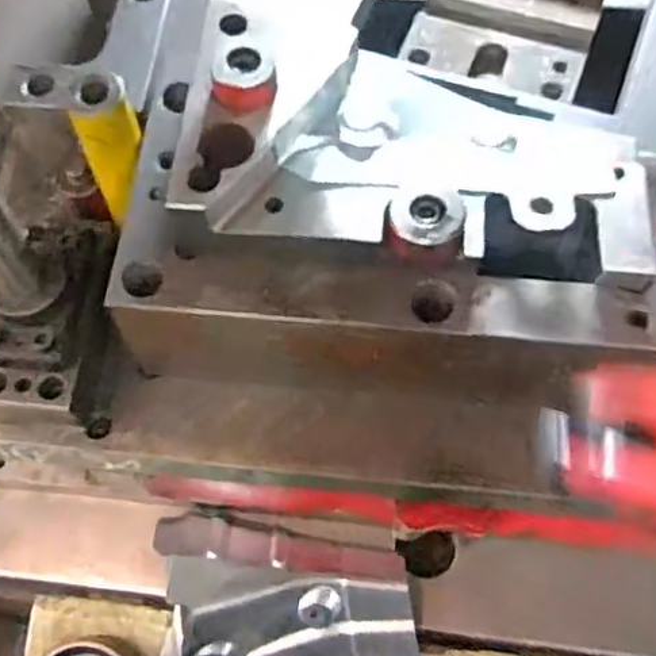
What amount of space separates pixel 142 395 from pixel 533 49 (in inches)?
20.06

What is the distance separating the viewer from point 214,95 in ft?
1.543

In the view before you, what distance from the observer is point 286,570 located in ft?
1.887

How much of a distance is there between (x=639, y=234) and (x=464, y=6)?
0.426 meters

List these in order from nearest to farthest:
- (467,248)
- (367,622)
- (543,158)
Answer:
(467,248), (543,158), (367,622)

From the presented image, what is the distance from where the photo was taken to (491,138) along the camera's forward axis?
511 mm

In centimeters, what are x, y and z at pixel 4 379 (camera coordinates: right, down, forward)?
(-22.0, 3.5, 50.6)

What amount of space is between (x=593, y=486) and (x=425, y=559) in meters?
0.283

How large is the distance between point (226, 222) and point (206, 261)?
5.6cm

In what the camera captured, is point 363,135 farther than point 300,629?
No

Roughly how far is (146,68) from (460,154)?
23.9 centimetres

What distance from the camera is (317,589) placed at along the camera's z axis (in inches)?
22.61

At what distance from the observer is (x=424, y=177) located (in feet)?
1.556

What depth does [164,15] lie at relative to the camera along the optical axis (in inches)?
23.07

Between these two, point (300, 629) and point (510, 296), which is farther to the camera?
point (300, 629)

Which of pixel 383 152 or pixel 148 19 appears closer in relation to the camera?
pixel 383 152

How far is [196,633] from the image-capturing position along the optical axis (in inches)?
21.66

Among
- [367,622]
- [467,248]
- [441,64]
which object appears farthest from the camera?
[441,64]

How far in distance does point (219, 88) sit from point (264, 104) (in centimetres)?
2.8

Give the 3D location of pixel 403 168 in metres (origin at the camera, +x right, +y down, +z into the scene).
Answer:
(0.045, -0.096, 0.475)

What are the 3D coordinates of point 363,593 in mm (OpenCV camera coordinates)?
(27, 204, 573)

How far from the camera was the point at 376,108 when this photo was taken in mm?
499

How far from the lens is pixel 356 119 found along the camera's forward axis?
19.34 inches
